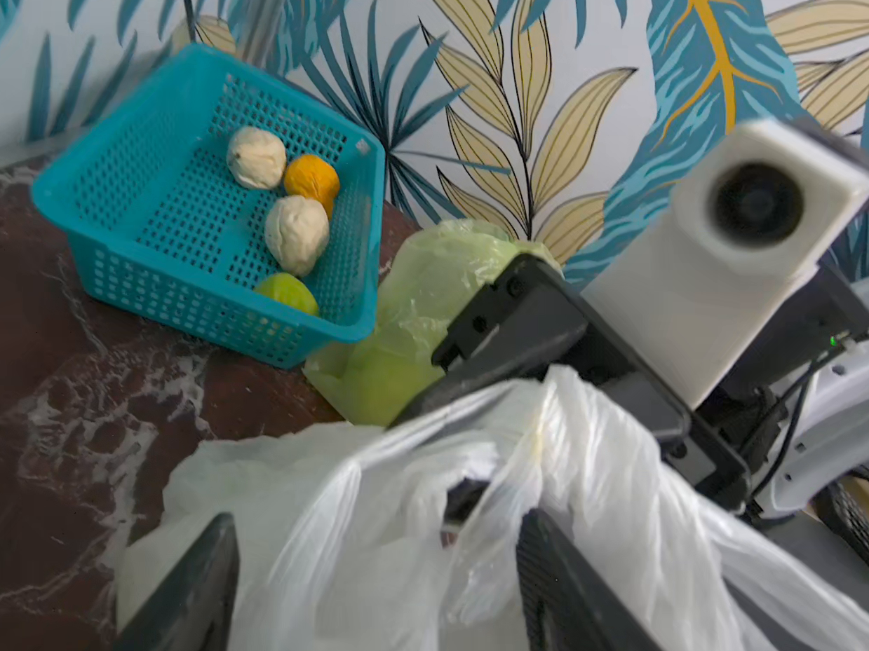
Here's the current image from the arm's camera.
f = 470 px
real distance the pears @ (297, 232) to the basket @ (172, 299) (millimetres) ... 158
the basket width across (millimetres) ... 266
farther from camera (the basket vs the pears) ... pears
